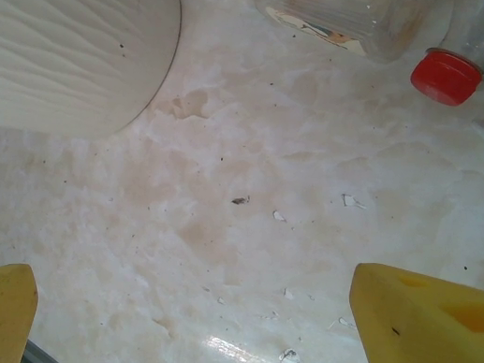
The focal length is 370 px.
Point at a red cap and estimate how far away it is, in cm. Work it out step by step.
Position in the image: (446, 76)
Endpoints: (435, 99), (460, 56)
Size in pixels = sqrt((460 - 435)^2 + (99 - 56)^2) = 50 px
True size: about 2.5 cm
Depth = focal length * true size / size in pixels = 370 * 2.5 / 50 = 18.5 cm
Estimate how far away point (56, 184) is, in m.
0.43
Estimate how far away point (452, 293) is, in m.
0.07
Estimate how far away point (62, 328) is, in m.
0.38
